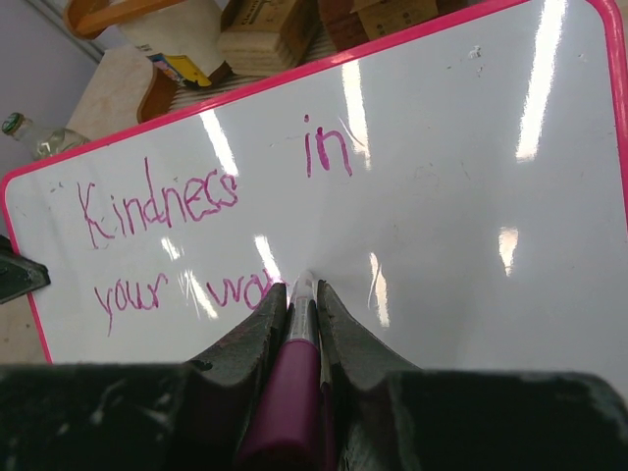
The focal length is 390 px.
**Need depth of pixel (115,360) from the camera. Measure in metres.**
0.297

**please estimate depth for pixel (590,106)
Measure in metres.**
0.155

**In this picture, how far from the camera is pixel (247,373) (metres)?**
0.070

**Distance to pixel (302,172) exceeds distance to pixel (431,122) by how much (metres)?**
0.030

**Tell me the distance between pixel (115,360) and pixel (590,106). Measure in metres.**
0.338

